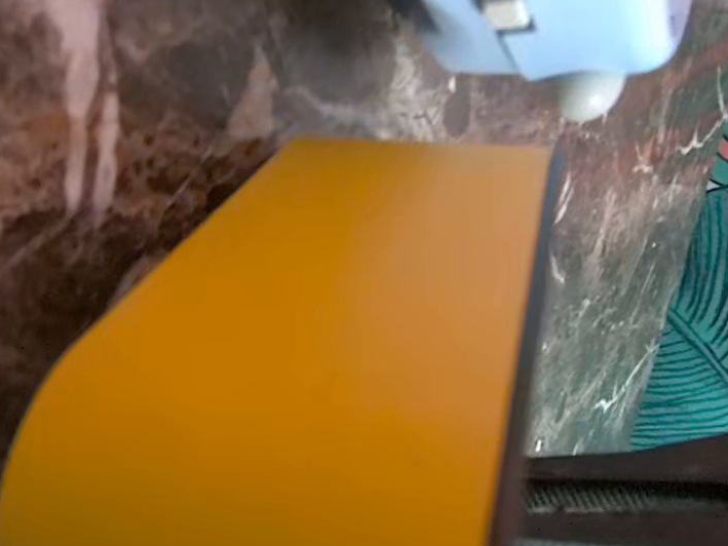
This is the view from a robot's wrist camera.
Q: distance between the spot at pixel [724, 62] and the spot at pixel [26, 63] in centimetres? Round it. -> 54
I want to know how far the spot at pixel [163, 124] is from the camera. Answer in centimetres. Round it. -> 10
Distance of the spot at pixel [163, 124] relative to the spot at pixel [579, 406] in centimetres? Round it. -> 39
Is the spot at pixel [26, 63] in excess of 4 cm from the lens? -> yes
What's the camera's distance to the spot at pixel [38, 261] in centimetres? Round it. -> 9
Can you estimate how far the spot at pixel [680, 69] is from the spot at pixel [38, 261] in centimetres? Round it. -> 41
